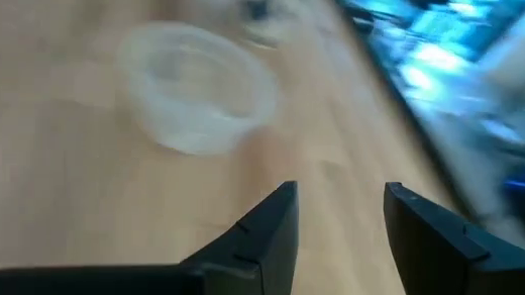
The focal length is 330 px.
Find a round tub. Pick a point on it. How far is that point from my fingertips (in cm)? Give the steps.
Where the fingertips would meet: at (344, 194), depth ≈ 10.9 cm
Round tub: at (199, 98), depth ≈ 29.2 cm
Forward = object depth - fingertip depth = 29.2 - 10.9 = 18.3 cm
Right of the fingertips ≈ -11.1 cm
Down from the fingertips ≈ -5.4 cm
Total distance = √(forward² + right² + down²) = √(18.3² + (-11.1)² + (-5.4)²) = 22.1 cm
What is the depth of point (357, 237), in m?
0.279
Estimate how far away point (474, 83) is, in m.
3.408
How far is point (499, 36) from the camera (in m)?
3.250
